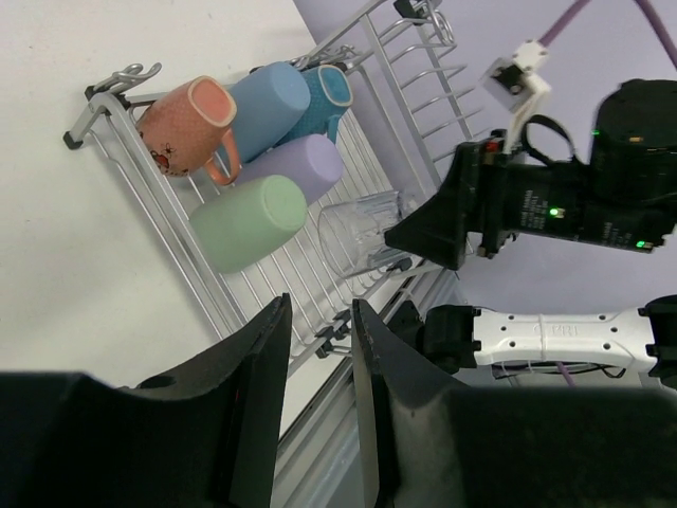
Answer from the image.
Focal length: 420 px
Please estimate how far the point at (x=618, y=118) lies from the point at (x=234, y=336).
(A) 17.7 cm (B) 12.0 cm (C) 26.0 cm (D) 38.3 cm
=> (C)
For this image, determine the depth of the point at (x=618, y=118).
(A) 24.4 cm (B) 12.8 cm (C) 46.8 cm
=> (A)
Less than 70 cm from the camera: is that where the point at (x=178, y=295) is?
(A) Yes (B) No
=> (A)
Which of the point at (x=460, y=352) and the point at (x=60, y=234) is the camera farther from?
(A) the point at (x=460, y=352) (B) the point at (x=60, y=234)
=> (A)
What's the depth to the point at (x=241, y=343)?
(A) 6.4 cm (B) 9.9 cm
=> (B)
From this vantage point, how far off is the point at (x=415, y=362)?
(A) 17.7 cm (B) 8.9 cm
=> (B)
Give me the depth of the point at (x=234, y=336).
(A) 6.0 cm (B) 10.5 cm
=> (B)
